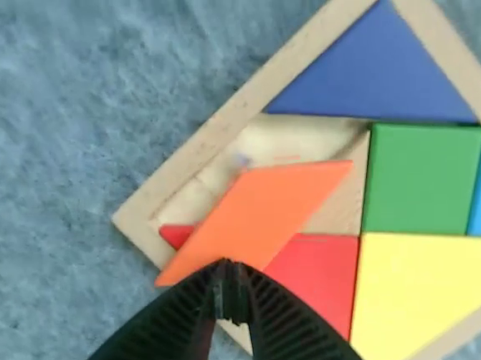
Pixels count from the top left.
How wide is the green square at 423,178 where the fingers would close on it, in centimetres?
Best guess: 3.5 cm.
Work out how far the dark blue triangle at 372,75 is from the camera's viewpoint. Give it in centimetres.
Roughly 11.3 cm.
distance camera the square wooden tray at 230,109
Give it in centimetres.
The depth is 11.7 cm.
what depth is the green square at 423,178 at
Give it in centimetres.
Its depth is about 12.1 cm.
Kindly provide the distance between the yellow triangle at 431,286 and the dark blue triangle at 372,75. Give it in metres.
That's roughly 0.075 m.
